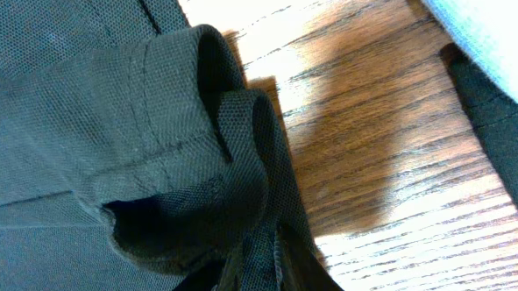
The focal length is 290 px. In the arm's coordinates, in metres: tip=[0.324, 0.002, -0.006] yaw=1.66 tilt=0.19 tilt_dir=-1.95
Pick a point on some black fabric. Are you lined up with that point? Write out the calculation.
Black fabric: pixel (507, 124)
Where the gripper would land: (257, 240)
Error right in the picture: about 0.063 m
Error up in the picture: about 0.044 m
Picture right, in the arm's axes = (cos(yaw), sin(yaw)) = (cos(1.66), sin(1.66)) = (-0.089, 0.996)
Picture up, in the arm's axes = (-sin(yaw), cos(yaw)) = (-0.996, -0.089)
Move = error right * picture right + error up * picture up = 0.063 * (-0.089, 0.996) + 0.044 * (-0.996, -0.089) = (-0.049, 0.059) m
Target = tip + move = (0.324, 0.002) + (-0.049, 0.059) = (0.275, 0.061) m
Length of the move = sqrt((-0.049)^2 + 0.059^2) = 0.077 m
Lined up (within 0.02 m)? 0.077 >= 0.02, so no
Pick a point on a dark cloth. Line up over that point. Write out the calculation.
Dark cloth: pixel (134, 159)
Where the gripper would land: (257, 240)
Error right in the picture: about -0.032 m
Error up in the picture: about 0.032 m
Picture right, in the arm's axes = (cos(yaw), sin(yaw)) = (cos(1.66), sin(1.66)) = (-0.089, 0.996)
Picture up, in the arm's axes = (-sin(yaw), cos(yaw)) = (-0.996, -0.089)
Move = error right * picture right + error up * picture up = -0.032 * (-0.089, 0.996) + 0.032 * (-0.996, -0.089) = (-0.029, -0.035) m
Target = tip + move = (0.324, 0.002) + (-0.029, -0.035) = (0.295, -0.033) m
Length of the move = sqrt((-0.029)^2 + (-0.035)^2) = 0.045 m
Lined up before moving (within 0.02 m)? 0.045 >= 0.02, so no
